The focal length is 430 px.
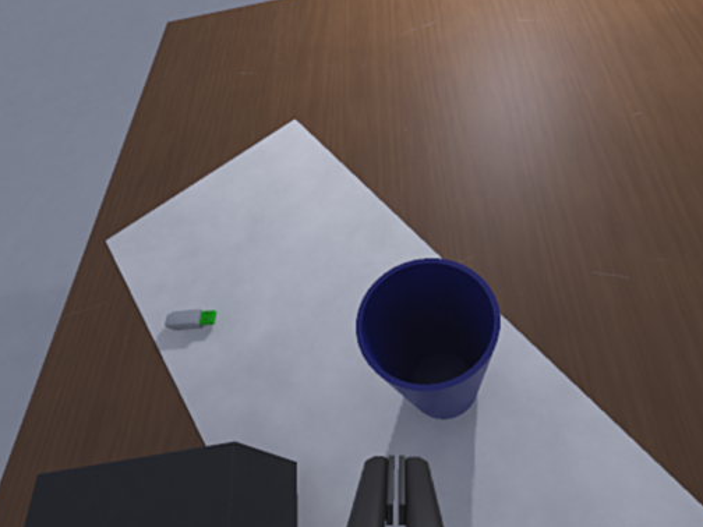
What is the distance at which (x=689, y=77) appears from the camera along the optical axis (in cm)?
39.0

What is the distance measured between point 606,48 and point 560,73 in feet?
0.192

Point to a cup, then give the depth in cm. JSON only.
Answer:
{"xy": [430, 333], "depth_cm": 28.4}

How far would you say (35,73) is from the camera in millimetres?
2096

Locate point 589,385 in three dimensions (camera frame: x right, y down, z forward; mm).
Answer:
(163, 84, 272)

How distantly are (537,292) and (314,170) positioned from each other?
0.249 meters

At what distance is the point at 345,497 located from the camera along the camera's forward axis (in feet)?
0.907

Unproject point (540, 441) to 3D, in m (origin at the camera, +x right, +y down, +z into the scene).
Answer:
(0.124, 0.117, 0.261)

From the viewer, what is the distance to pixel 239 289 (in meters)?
0.392

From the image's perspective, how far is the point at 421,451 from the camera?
0.913 feet

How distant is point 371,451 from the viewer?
287 millimetres

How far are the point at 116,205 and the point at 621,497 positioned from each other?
52.5 centimetres

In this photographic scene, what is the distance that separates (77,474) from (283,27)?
561mm

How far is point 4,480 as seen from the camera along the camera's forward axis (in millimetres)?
353

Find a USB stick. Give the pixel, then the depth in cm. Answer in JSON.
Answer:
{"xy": [190, 319], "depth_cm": 37.5}

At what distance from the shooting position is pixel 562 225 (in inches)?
13.47
